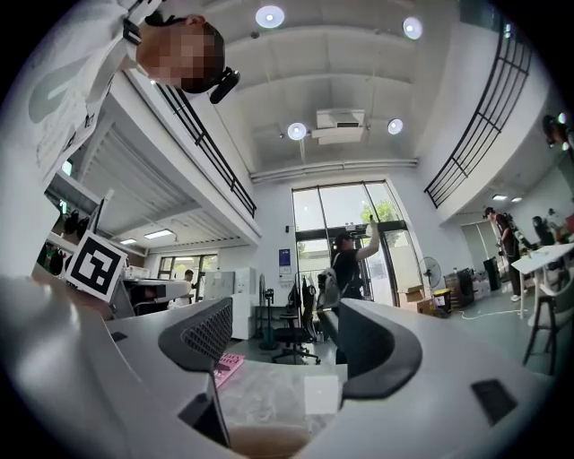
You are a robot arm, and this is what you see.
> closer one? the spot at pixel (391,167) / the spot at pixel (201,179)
the spot at pixel (201,179)
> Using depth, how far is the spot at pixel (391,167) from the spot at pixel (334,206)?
2.86 metres
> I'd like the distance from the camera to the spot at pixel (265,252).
3.88 metres
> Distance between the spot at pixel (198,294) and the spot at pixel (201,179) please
3.87 metres
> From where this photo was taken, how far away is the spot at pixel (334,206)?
4.30 metres
